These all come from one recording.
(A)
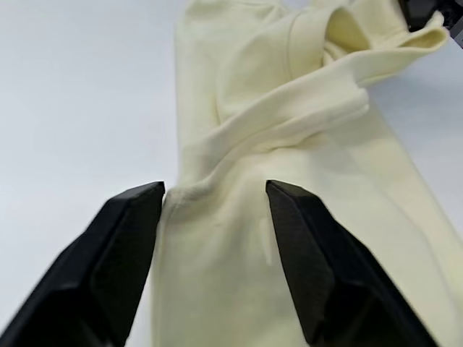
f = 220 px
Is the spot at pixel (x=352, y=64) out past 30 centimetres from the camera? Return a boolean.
False

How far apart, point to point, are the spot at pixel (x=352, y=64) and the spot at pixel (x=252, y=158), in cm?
My estimate is 7.4 centimetres.

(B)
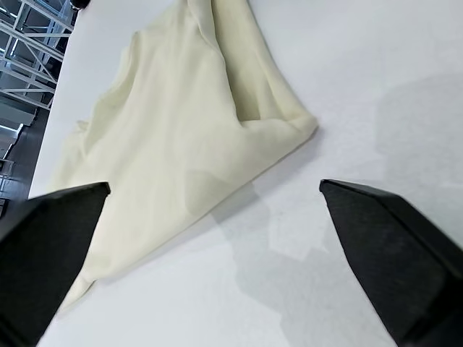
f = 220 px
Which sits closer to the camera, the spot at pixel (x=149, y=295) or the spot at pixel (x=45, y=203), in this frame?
I'd say the spot at pixel (x=45, y=203).

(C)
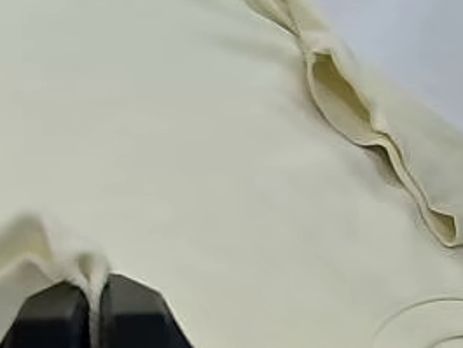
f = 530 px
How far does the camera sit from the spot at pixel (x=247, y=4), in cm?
I'd estimate 37.8 centimetres.

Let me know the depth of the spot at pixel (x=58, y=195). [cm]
About 20.0 centimetres from the camera.

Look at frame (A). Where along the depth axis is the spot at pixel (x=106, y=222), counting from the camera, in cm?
About 6.2 centimetres from the camera.

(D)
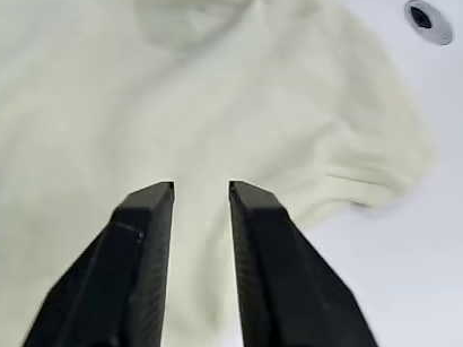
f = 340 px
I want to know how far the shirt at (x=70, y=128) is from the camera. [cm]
About 19.7 centimetres.

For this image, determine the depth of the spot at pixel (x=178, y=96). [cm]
I'd say 22.9 centimetres.

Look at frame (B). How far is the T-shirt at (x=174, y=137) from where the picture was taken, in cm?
Roughly 20.6 centimetres.

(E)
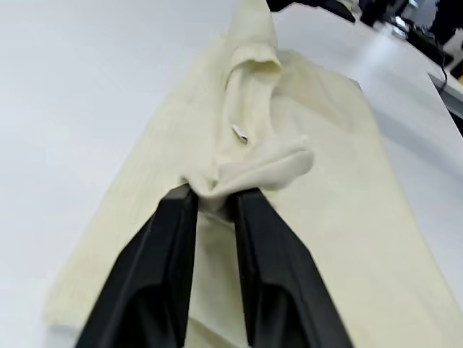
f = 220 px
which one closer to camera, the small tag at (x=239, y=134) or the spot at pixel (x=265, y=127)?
Looks like the small tag at (x=239, y=134).

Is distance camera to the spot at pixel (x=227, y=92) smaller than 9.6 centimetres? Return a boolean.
False

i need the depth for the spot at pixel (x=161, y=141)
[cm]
Approximately 16.5 centimetres.

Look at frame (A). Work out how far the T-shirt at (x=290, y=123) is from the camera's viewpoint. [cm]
Close to 12.1 centimetres.

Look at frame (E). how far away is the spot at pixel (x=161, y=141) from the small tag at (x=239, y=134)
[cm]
About 5.8 centimetres apart.

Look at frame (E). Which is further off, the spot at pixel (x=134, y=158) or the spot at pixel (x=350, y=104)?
The spot at pixel (x=350, y=104) is more distant.

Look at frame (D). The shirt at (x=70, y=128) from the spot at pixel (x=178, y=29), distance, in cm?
About 12.0 centimetres.

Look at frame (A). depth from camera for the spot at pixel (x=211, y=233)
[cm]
9.4 centimetres, roughly.

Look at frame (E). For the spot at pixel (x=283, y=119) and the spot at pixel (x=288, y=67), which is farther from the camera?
The spot at pixel (x=288, y=67) is further away.

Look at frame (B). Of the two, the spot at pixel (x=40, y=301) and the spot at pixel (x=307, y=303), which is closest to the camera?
Should be the spot at pixel (x=40, y=301).

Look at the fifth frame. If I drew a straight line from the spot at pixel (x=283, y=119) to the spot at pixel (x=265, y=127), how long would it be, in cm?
Best guess: 4.5 centimetres.

